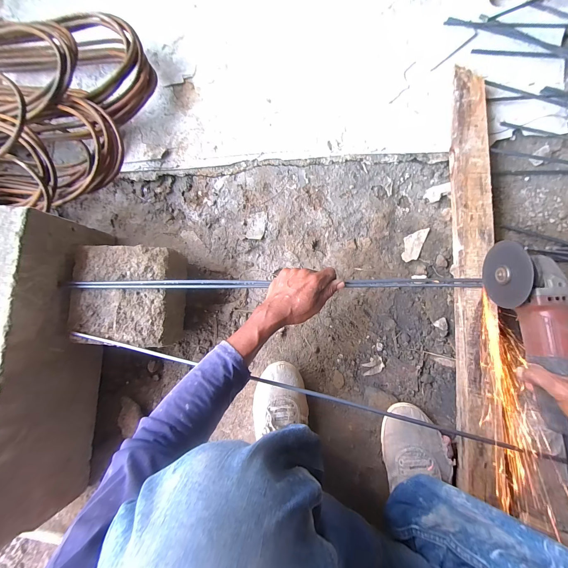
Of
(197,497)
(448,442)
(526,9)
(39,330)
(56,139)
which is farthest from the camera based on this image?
(56,139)

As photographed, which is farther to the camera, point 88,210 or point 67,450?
point 88,210

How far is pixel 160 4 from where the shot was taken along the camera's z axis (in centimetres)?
65.7

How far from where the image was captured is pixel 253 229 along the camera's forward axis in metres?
0.597

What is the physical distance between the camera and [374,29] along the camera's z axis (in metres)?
0.559

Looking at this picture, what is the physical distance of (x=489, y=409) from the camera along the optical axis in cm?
41.8

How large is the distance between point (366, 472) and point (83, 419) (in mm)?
601

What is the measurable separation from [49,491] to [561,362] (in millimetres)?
885

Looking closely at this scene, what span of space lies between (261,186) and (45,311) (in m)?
0.500

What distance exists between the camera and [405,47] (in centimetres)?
55.5

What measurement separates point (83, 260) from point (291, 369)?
1.548 ft

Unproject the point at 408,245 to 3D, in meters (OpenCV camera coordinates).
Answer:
(0.267, -0.083, 0.551)

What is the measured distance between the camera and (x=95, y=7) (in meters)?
0.656

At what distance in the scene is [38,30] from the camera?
0.525m

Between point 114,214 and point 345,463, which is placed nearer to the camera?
point 345,463

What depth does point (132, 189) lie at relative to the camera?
2.127 ft

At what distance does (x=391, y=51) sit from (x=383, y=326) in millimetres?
596

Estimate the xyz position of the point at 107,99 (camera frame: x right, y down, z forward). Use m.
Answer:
(-0.379, -0.396, 0.552)

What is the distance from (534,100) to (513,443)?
660mm

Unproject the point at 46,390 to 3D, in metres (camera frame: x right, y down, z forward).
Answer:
(-0.465, 0.209, 0.504)

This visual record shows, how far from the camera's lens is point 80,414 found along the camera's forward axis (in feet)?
1.836

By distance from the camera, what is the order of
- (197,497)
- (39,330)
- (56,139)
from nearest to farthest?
(197,497)
(39,330)
(56,139)
